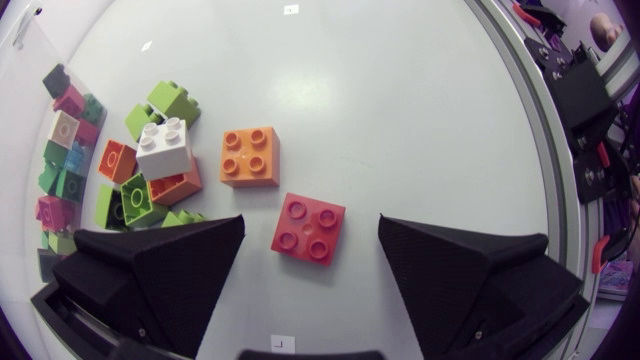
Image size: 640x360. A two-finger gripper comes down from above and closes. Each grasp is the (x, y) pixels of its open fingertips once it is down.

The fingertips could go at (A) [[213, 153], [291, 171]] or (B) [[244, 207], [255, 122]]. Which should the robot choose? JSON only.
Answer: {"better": "B", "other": "blocked"}

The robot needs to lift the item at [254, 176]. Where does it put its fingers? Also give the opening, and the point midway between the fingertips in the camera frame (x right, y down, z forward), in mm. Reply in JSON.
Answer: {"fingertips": [[247, 203], [257, 124]], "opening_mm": 52, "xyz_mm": [-36, -1, 138]}

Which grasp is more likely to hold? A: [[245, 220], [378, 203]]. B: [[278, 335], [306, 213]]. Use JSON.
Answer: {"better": "A", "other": "finger_hits_object"}

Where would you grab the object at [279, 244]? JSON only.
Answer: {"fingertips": [[265, 217], [357, 241]]}

